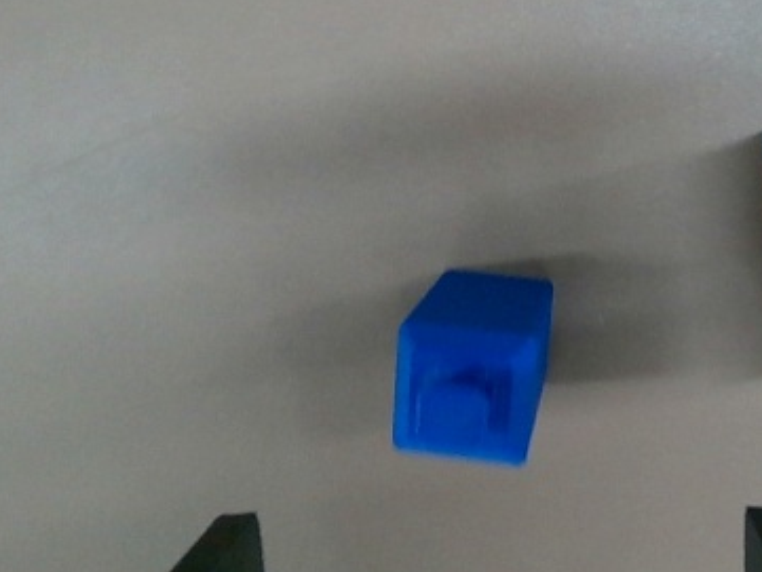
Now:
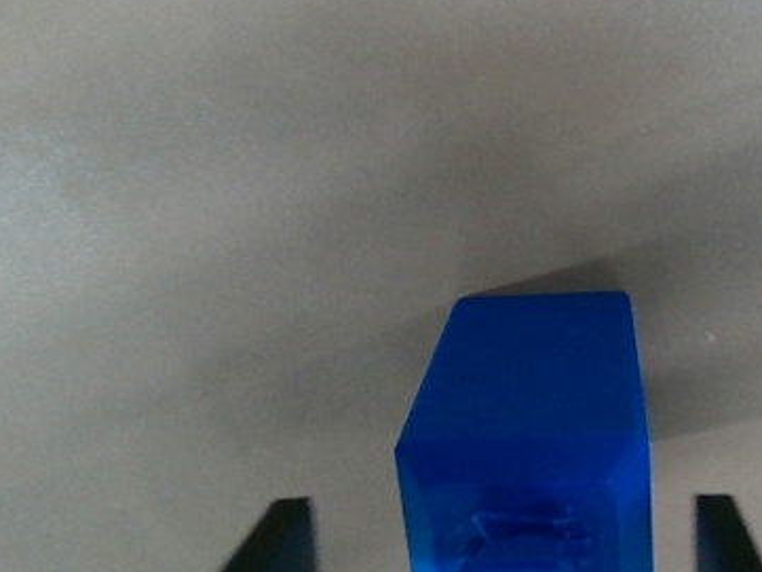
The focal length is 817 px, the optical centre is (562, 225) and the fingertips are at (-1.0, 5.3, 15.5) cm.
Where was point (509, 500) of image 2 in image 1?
[456, 363]
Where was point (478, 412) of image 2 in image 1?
[449, 317]
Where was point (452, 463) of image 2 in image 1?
[429, 338]
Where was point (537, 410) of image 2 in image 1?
[481, 322]
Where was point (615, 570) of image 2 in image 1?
[506, 415]
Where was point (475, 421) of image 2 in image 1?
[447, 320]
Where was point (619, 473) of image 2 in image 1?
[518, 357]
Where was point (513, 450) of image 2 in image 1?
[465, 335]
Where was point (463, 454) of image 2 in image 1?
[438, 333]
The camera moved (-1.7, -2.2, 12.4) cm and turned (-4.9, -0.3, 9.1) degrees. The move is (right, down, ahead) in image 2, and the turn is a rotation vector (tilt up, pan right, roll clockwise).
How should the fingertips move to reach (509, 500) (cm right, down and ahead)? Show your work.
In image 1: (456, 363)
Lens distortion: small
With the camera's turn undone = (456, 363) rotated by (4.9, 0.3, -9.1) degrees = (479, 307)
Parallax in y = 307 - 500 = -193 px
Pixels from centre = 307 - 225 = 82 px
Depth = (focal length * move down - pixels from centre * move ahead) / parallax = (817 * (-2.2) - 82 * 12.4) / (-193) = (-1797.4 - 1016.8) / (-193) = -2814.2 / (-193) = 14.6 cm
Right of the camera = (x - centre x) * depth / focal length = (509 - 562) * 14.6 / 817 = -0.9 cm
Down from the camera = (y - centre y) * depth / focal length = (500 - 225) * 14.6 / 817 = 4.9 cm
Offset = (right, down, depth) - fingertips = (-0.9, 4.9, 14.6) - (-1.0, 5.3, 15.5) = (0.1, -0.4, -0.9) cm
Between the fingers? yes
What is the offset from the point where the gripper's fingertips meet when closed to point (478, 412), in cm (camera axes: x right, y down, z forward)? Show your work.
In image 1: (449, 317)
Lens distortion: small
With the camera's turn undone = (449, 317) rotated by (4.9, 0.3, -9.1) degrees = (464, 263)
Parallax in y = 263 - 412 = -149 px
Pixels from centre = 263 - 225 = 38 px
Depth = (focal length * move down - pixels from centre * move ahead) / parallax = (817 * (-2.2) - 38 * 12.4) / (-149) = (-1797.4 - 471.2) / (-149) = -2268.6 / (-149) = 15.2 cm
Right of the camera = (x - centre x) * depth / focal length = (478 - 562) * 15.2 / 817 = -1.6 cm
Down from the camera = (y - centre y) * depth / focal length = (412 - 225) * 15.2 / 817 = 3.5 cm
Offset = (right, down, depth) - fingertips = (-1.6, 3.5, 15.2) - (-1.0, 5.3, 15.5) = (-0.6, -1.8, -0.3) cm
Between the fingers? no
